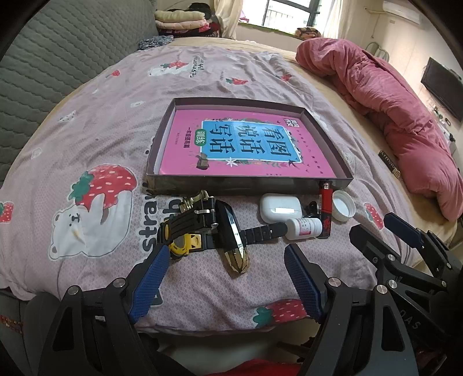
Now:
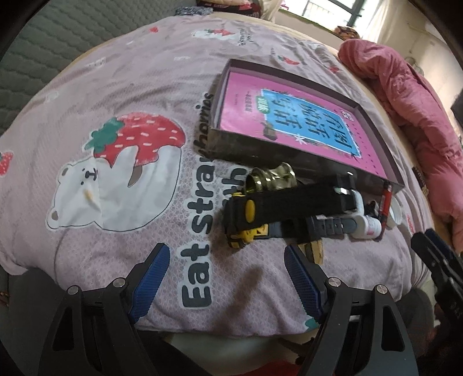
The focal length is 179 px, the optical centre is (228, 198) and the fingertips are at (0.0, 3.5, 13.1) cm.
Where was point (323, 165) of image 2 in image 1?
[255, 180]
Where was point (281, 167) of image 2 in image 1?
[199, 195]
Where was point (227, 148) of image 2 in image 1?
[163, 186]
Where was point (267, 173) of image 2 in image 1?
[188, 201]
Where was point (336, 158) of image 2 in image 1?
[267, 171]
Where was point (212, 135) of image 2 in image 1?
[149, 179]
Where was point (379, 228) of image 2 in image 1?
[318, 227]
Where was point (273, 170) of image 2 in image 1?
[194, 198]
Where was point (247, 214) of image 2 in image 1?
[165, 235]
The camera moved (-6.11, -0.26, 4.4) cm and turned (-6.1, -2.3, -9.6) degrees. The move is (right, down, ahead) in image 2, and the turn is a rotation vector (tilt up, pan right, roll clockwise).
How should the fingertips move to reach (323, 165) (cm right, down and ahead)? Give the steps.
In image 1: (255, 180)
Lens distortion: too large to triangulate
Depth by eye ≈ 16.1 cm
Right of the camera ≈ 9.7 cm
Down from the camera ≈ -3.3 cm
Offset = (right, down, depth) - fingertips = (9.7, -3.3, 16.1) - (0.0, 3.5, 13.1) = (9.7, -6.8, 3.0) cm
Would the fingertips close on that exact spot? no
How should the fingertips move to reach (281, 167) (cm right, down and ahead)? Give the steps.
In image 1: (199, 195)
Lens distortion: small
Corrected for the turn = (199, 195) rotated by (6.1, 2.3, 9.6) degrees = (209, 172)
Parallax in x = 209 - 281 = -72 px
Pixels from centre = 209 - 228 = -19 px
Depth = (focal length × move right - pixels from centre × move ahead) / parallax = (179 × (-6.11) - (-19) × 4.4) / (-72) = (-1093.69 - (-83.6)) / (-72) = -1010.09 / (-72) = 14.0 cm
Right of the camera ≈ 4.4 cm
Down from the camera ≈ -2.5 cm
Offset = (right, down, depth) - fingertips = (4.4, -2.5, 14.0) - (0.0, 3.5, 13.1) = (4.4, -6.0, 0.9) cm
Would the fingertips close on that exact spot? no
